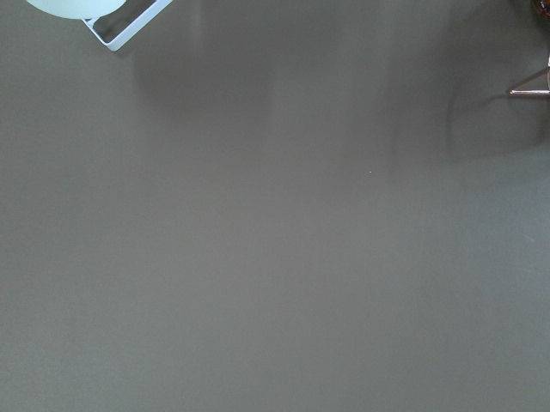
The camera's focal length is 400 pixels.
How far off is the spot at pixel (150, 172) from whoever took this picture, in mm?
About 346 millimeters
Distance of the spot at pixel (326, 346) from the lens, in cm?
About 34.6 centimeters
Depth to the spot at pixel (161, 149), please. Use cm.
About 34.5 centimeters
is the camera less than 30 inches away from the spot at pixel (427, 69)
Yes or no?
Yes
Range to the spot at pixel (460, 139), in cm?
About 34.3 centimeters
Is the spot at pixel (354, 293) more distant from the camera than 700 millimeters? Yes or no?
No
